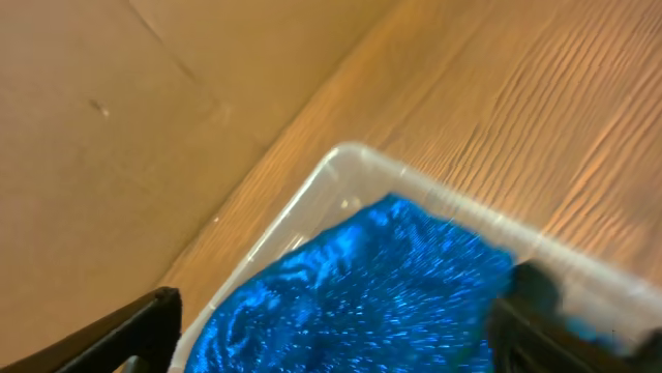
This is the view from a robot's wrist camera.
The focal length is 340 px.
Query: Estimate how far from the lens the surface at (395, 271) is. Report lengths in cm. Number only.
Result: 22.2
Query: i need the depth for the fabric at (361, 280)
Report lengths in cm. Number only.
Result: 22.7
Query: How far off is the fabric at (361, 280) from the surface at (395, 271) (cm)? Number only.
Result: 2.4
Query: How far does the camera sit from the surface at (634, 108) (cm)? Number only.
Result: 36.3
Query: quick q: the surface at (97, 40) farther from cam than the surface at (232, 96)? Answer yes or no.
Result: No.
